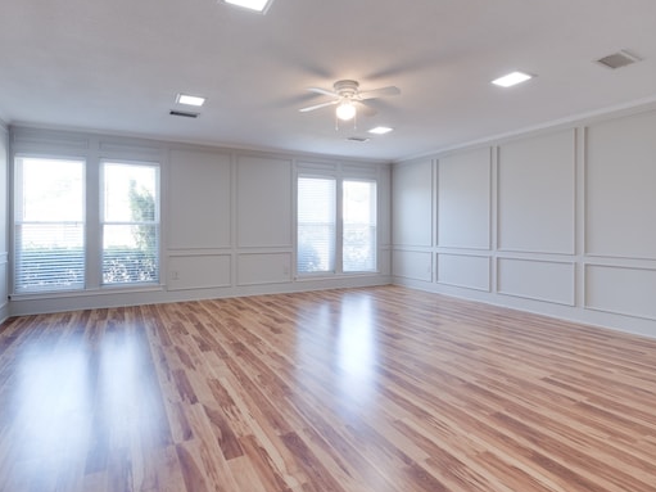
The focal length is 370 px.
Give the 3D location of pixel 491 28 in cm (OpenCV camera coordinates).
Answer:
(116, -156, 274)

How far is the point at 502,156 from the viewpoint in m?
6.09

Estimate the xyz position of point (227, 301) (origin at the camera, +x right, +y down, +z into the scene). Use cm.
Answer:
(-171, 93, 624)

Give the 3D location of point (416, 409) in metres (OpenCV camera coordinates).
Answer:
(0.59, 1.09, 2.58)

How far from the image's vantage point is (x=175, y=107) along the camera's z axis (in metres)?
4.39

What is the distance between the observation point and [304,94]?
4.00 metres

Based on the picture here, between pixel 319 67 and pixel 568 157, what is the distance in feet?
12.6

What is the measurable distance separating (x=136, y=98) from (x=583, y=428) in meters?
4.89

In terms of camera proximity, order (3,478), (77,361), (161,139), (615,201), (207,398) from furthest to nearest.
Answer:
(161,139), (615,201), (77,361), (207,398), (3,478)

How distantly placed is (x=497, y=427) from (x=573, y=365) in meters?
1.63

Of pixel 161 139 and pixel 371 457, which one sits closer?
pixel 371 457

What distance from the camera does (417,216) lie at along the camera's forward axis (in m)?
7.75

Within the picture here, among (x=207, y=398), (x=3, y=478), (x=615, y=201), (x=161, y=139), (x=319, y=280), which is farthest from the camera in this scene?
(x=319, y=280)

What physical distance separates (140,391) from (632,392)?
367 centimetres

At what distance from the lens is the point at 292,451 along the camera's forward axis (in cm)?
205

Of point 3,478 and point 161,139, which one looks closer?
point 3,478

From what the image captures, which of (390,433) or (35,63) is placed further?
(35,63)

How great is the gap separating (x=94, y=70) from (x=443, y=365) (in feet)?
13.6

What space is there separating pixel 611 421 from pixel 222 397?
254 centimetres

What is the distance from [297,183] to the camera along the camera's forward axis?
725 cm

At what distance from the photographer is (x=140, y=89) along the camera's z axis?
3.76 metres

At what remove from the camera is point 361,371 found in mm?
3226

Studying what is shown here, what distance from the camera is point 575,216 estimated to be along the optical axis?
5.19 m
